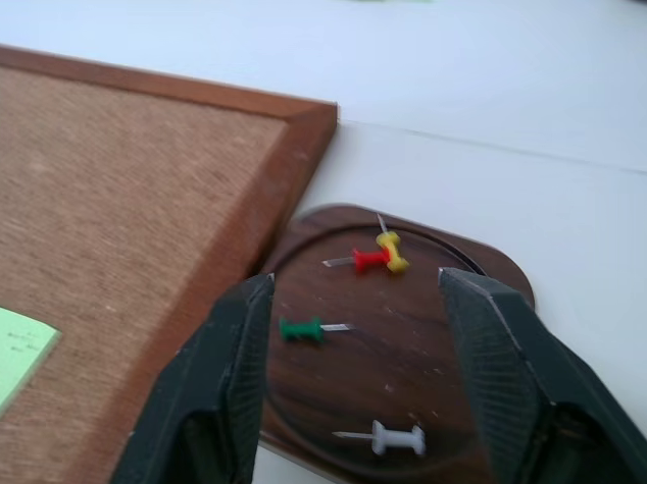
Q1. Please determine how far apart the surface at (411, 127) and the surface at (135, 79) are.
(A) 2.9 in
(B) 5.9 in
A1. B

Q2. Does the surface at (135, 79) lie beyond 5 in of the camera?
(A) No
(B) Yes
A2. B

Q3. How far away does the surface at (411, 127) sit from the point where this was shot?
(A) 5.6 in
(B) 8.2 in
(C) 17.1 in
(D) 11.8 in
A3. B

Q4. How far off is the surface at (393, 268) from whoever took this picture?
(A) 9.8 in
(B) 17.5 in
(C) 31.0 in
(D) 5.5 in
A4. D

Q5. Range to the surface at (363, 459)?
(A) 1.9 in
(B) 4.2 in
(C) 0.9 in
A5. B

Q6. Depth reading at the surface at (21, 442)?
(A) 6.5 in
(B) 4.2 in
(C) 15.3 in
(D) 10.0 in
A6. B

